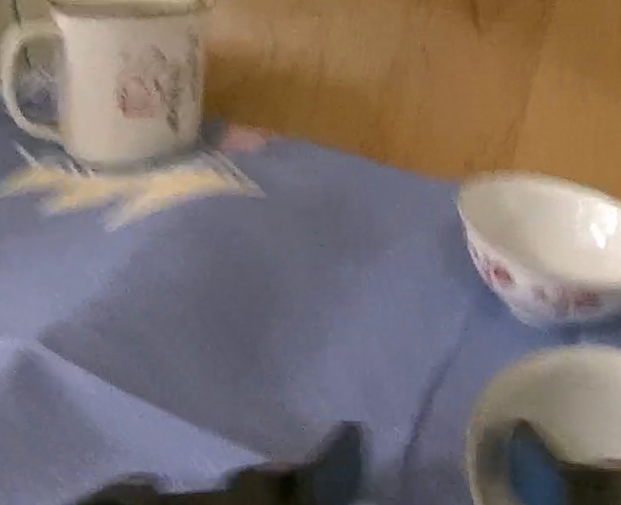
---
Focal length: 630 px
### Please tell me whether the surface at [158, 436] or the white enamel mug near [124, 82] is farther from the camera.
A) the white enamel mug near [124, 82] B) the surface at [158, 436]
A) the white enamel mug near [124, 82]

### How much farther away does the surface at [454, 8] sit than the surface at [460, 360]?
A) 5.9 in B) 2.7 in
A) 5.9 in

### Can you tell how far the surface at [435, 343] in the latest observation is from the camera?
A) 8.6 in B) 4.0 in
A) 8.6 in

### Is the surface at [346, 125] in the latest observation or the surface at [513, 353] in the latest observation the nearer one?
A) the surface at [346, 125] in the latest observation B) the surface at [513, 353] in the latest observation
B) the surface at [513, 353] in the latest observation

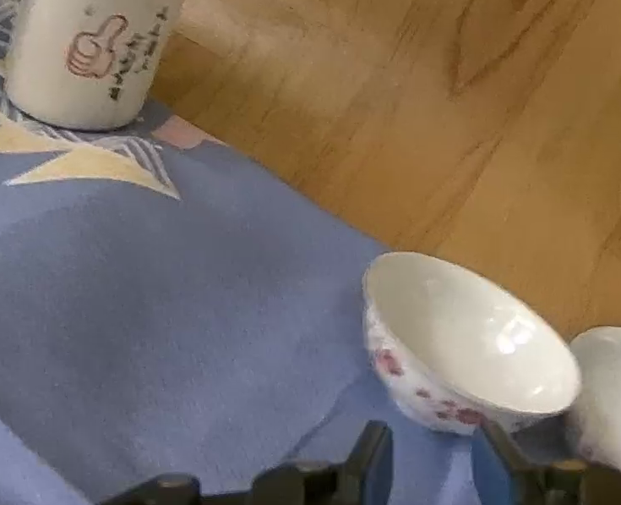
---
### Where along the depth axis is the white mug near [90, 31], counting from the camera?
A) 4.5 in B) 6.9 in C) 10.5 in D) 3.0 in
C) 10.5 in

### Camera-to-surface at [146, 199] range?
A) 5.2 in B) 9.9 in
B) 9.9 in

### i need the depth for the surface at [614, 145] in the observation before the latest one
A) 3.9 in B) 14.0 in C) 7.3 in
B) 14.0 in

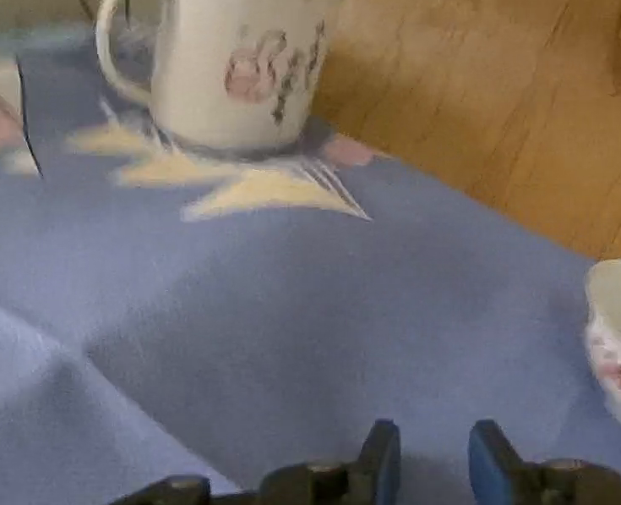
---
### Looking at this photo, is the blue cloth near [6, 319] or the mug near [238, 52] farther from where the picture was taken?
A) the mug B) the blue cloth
A) the mug

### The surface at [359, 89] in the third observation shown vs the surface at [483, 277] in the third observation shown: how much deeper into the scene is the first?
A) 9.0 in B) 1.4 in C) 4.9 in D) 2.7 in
C) 4.9 in

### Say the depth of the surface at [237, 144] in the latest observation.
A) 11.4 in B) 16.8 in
A) 11.4 in

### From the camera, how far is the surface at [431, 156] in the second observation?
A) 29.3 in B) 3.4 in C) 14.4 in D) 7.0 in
C) 14.4 in

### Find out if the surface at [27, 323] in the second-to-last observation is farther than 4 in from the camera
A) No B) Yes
B) Yes

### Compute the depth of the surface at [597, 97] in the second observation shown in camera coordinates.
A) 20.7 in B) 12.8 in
B) 12.8 in

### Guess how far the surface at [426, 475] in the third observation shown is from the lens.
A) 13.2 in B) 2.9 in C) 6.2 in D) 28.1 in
C) 6.2 in

